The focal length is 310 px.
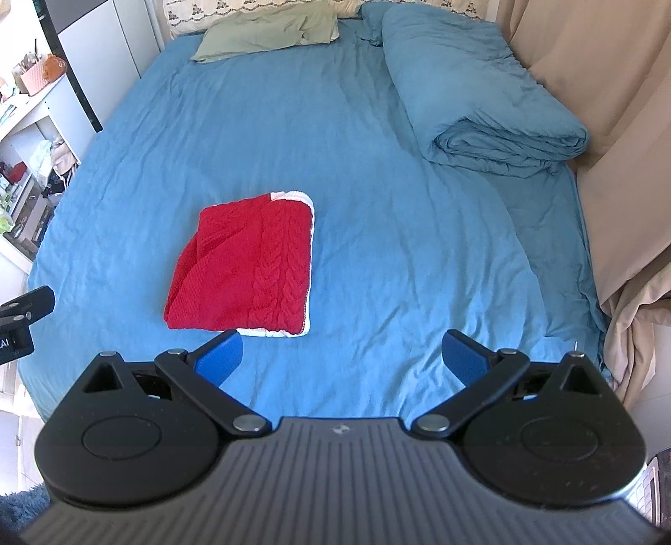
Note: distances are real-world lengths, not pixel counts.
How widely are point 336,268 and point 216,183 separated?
0.434 m

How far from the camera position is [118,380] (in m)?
0.065

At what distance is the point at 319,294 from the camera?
0.654 m

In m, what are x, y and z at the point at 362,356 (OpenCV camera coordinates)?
(0.043, 0.176, 0.597)

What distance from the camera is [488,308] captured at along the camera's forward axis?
2.090 ft

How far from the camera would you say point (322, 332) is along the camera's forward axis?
2.022 ft

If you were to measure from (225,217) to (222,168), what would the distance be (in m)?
0.279

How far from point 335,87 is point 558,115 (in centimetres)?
78.4

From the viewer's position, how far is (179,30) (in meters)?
1.220

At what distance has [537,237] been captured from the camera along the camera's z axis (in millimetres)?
738

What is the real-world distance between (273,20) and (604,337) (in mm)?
1826

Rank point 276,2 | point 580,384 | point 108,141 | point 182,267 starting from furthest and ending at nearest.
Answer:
point 276,2
point 108,141
point 182,267
point 580,384

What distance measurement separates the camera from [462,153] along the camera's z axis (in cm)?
76.1

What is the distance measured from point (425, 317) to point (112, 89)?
173.8 cm

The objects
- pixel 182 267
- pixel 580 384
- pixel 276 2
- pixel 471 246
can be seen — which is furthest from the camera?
pixel 276 2

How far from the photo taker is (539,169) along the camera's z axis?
80.1 centimetres

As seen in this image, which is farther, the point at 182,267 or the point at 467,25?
the point at 467,25

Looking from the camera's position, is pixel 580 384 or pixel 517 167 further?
pixel 517 167

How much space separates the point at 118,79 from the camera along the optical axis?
1096mm

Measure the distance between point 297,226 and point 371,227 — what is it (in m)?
0.189

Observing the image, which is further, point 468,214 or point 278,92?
point 278,92

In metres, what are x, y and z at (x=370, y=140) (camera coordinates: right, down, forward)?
(0.088, -0.377, 0.879)

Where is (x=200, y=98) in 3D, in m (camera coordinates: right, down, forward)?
(-0.557, -0.667, 1.020)
